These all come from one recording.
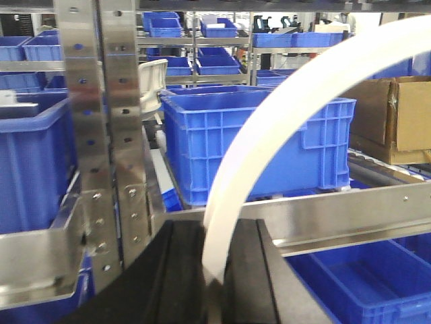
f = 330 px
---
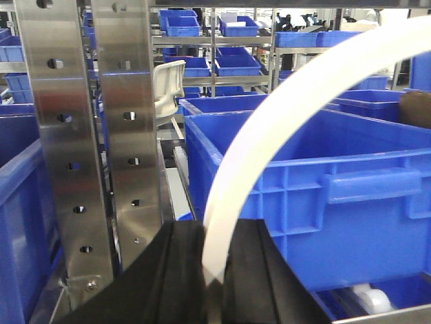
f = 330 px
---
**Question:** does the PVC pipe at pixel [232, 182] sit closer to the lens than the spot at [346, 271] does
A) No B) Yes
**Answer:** B) Yes

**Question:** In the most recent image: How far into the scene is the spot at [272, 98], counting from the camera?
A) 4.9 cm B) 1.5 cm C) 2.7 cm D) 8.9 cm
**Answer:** D) 8.9 cm

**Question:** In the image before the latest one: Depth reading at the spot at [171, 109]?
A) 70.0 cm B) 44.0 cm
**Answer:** A) 70.0 cm

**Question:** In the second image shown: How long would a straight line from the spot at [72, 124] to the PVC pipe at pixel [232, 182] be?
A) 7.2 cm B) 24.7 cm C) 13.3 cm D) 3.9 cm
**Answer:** B) 24.7 cm

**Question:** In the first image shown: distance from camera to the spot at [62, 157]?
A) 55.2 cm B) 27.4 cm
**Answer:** A) 55.2 cm

